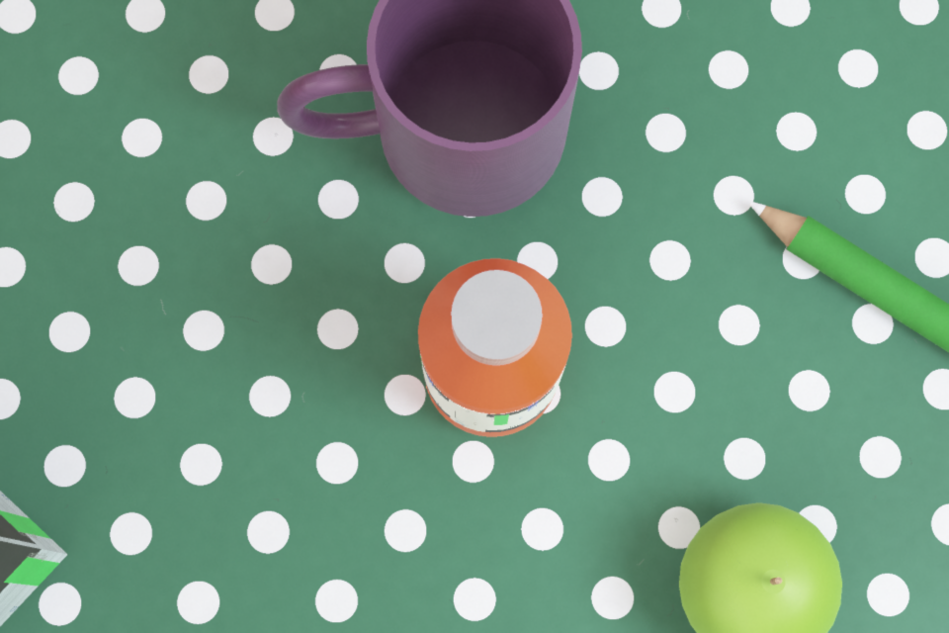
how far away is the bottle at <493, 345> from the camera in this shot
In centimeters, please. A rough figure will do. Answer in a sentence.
It's about 55cm away.
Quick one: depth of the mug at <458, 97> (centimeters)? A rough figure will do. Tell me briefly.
Roughly 68cm from the viewpoint.
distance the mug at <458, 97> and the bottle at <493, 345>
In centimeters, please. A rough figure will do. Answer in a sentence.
My estimate is 17cm.
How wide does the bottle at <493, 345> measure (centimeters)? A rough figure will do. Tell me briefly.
About 5cm across.
